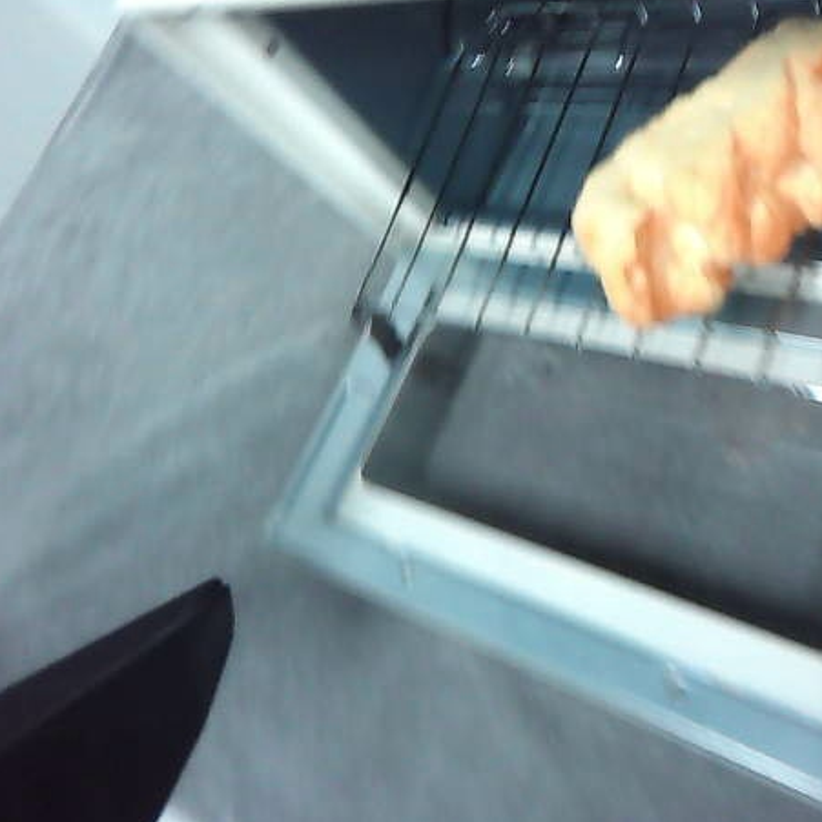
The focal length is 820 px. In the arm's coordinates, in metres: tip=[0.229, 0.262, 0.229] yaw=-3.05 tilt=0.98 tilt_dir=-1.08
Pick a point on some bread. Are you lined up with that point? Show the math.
Bread: at (748, 163)
Spot straight below the gripper: (813, 735)
Gap right in the picture ≈ 0.027 m (measured in the arm's xy plane; from this camera angle, the point appears left of the landing spot)
Gap up in the picture ≈ 0.140 m
Picture right, in the arm's axes = (cos(yaw), sin(yaw)) = (cos(-3.05), sin(-3.05)) = (-0.996, -0.091)
Picture up, in the arm's axes = (-sin(yaw), cos(yaw)) = (0.091, -0.996)
Move = gap right · picture right + gap up · picture up = 0.027 · (-0.996, -0.091) + 0.140 · (0.091, -0.996) = (-0.014, -0.142) m
New position = tip + move = (0.229, 0.262) + (-0.014, -0.142) = (0.215, 0.120) m
Distance to move = √((-0.014)² + (-0.142)²) = 0.143 m
Lined up (within 0.02 m)? 0.143 ≥ 0.02, so no
